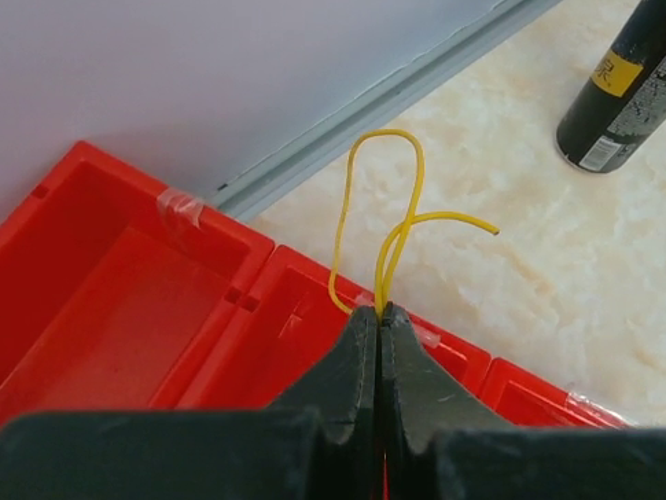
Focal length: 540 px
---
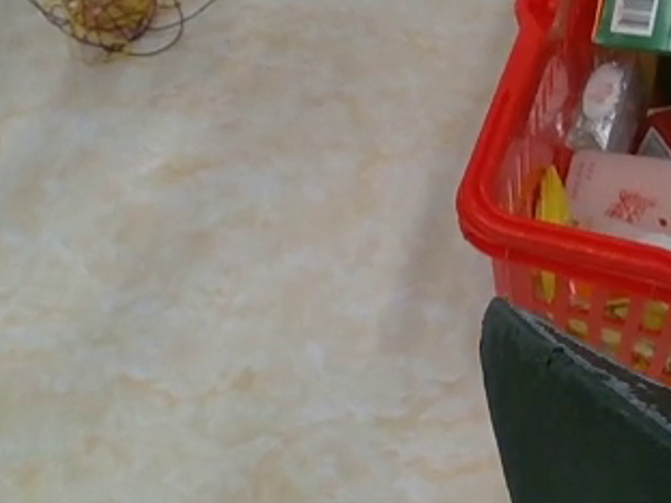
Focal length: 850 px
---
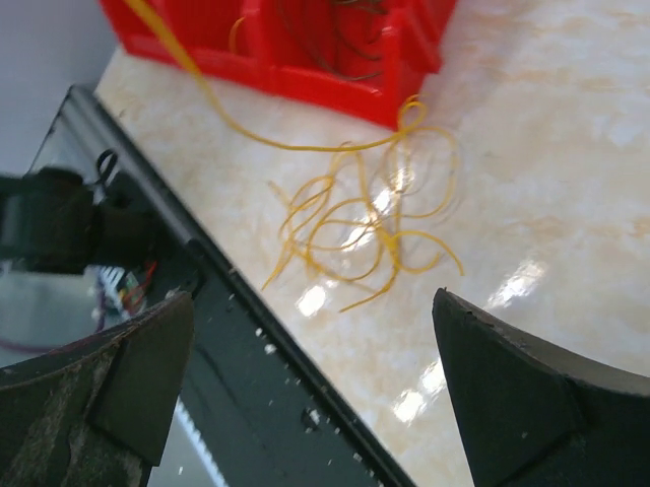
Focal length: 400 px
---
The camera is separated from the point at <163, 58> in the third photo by 41 centimeters.
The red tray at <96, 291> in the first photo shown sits 34 centimeters from the camera.
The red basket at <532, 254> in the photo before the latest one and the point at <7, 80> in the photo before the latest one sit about 62 centimeters from each other.
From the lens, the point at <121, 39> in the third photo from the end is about 26 centimeters away.
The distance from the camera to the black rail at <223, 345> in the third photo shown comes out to 36 centimeters.
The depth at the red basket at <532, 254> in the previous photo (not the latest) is 35 centimeters.
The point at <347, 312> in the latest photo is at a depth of 30 centimeters.
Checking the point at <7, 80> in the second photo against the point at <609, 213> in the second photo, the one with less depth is the point at <609, 213> in the second photo.
